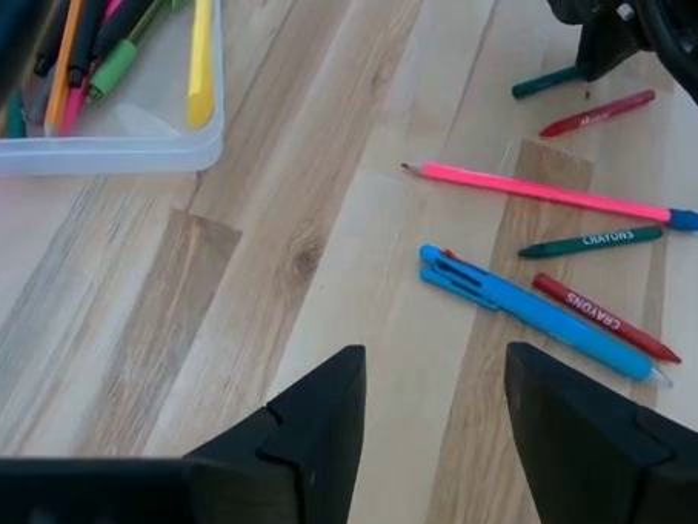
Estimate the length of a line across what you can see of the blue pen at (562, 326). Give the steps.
Physical span ≈ 14.3 cm
Endpoints: (423, 260), (666, 376)
Apparent span = √((666 - 423)² + (376 - 260)²) = 269 px
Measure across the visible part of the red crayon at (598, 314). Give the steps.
Physical span ≈ 8.8 cm
Endpoints: (536, 278), (679, 362)
Apparent span = √((679 - 536)² + (362 - 278)²) = 166 px
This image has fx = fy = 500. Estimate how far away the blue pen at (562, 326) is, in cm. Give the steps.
Depth = focal length · physical span / apparent span = 500 · 14.3 / 269 = 26.6 cm
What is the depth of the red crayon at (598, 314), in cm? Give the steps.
Depth = focal length · physical span / apparent span = 500 · 8.8 / 166 = 26.5 cm
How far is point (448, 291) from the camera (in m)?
0.27
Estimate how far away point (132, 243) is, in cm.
25.5
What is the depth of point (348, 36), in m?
0.31
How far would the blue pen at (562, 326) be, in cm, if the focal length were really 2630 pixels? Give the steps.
Depth = focal length · physical span / apparent span = 2630 · 14.3 / 269 = 139.8 cm
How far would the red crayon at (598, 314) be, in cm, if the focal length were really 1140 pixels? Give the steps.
Depth = focal length · physical span / apparent span = 1140 · 8.8 / 166 = 60.4 cm
